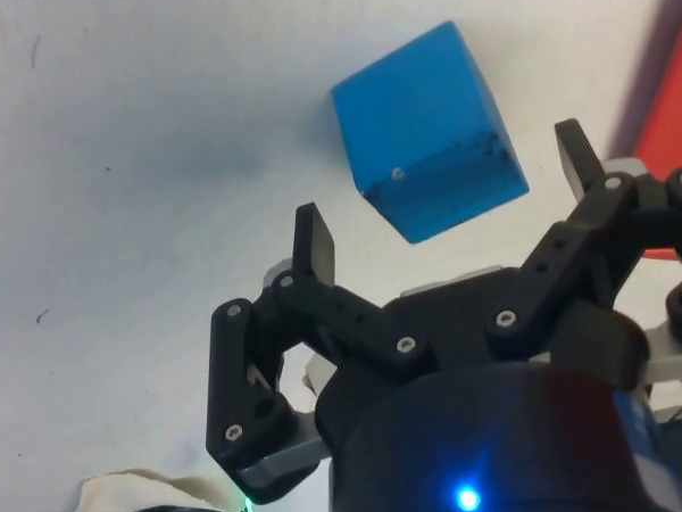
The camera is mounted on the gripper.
the surface at (x=416, y=3) observed depth: 236 mm.
closer to viewer the surface at (x=0, y=198) vs the cube: The cube.
the surface at (x=673, y=47) observed depth: 278 mm.
